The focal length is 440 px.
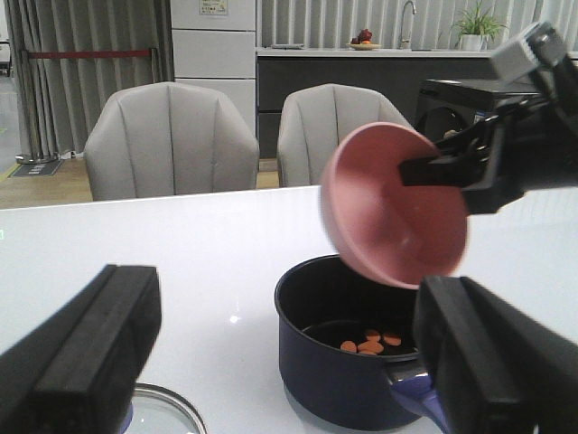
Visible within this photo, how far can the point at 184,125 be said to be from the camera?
1.330 metres

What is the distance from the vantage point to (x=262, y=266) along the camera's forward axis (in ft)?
2.112

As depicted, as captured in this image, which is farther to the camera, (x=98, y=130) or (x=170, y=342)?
(x=98, y=130)

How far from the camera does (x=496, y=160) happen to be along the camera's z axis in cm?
31.0

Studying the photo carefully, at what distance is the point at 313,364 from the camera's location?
1.224 ft

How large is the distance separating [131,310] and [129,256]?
62.1 cm

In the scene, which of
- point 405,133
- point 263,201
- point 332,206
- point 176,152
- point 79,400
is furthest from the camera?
point 176,152

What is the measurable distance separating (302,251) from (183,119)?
79.1cm

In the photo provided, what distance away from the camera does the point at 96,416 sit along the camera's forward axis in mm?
67

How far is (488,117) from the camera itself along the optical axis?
35.2 centimetres

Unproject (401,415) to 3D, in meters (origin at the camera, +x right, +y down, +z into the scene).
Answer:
(0.094, 0.183, 0.374)

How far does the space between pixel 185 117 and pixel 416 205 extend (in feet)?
3.484

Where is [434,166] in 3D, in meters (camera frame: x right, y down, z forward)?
(0.118, -0.024, 0.360)

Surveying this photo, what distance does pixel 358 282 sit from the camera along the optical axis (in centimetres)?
49.7

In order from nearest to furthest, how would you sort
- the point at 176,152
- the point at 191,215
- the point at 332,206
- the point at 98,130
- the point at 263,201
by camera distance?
the point at 332,206, the point at 191,215, the point at 263,201, the point at 98,130, the point at 176,152

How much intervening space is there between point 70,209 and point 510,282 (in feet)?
2.425

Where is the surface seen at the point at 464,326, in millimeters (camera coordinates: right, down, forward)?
(33, 25, 85)

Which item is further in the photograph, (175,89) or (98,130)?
(175,89)

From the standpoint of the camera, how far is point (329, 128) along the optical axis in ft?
4.692

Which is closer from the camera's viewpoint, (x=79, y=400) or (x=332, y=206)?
(x=79, y=400)

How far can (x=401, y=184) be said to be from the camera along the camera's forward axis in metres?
0.392

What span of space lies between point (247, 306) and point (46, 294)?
254mm

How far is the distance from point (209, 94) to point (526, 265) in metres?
1.001
